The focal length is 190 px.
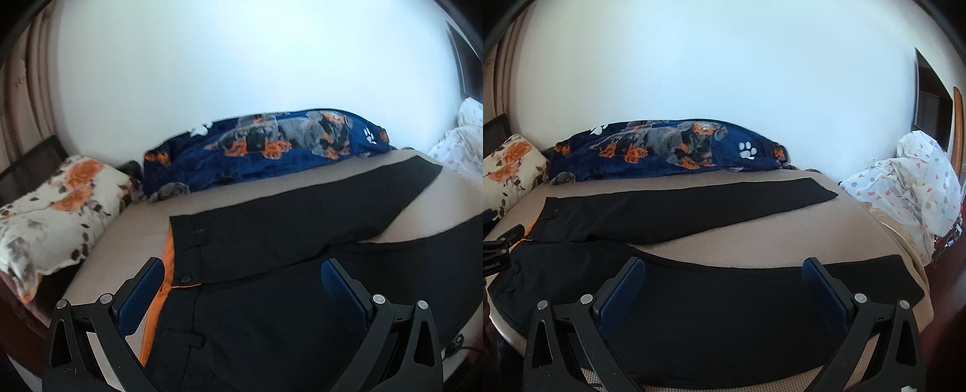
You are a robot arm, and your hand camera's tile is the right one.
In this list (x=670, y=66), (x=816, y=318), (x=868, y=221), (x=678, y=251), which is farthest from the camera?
(x=670, y=66)

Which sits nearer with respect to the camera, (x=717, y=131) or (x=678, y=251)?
(x=678, y=251)

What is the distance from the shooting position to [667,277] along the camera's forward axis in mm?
227

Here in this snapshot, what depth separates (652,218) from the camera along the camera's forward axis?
0.34 metres

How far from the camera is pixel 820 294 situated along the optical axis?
8.2cm

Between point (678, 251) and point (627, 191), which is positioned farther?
point (627, 191)

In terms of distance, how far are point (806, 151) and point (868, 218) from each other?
0.42 metres

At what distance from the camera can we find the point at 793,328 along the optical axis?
171 millimetres

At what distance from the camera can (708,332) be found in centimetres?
16.7

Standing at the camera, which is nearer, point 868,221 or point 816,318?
point 816,318

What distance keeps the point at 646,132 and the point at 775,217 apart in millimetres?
453

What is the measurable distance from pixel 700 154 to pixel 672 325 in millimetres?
451

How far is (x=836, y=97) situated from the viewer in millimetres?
587

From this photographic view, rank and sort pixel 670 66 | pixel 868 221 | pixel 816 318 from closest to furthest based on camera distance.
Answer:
pixel 816 318 < pixel 868 221 < pixel 670 66

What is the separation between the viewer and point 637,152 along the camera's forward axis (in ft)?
1.61

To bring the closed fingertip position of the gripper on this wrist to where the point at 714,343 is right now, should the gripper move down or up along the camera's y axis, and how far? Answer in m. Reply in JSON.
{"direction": "down", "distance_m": 0.111}

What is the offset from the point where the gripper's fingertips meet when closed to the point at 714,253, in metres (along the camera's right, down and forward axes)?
(-0.015, 0.041, 0.157)

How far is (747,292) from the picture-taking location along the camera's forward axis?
0.22 metres

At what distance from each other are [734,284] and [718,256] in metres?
0.06

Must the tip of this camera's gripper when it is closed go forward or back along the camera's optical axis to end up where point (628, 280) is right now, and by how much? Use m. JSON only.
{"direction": "back", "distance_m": 0.042}

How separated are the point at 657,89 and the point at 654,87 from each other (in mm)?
13

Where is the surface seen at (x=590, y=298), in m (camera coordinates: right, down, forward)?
(-0.063, 0.044, 0.062)

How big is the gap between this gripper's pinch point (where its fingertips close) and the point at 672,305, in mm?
121

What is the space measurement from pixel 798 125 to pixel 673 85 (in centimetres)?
50.0

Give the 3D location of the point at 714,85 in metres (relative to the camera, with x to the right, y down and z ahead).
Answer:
(-0.034, -0.420, 0.556)

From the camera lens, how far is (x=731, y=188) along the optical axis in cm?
46.8

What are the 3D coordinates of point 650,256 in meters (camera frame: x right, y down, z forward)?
(-0.111, 0.077, 0.255)
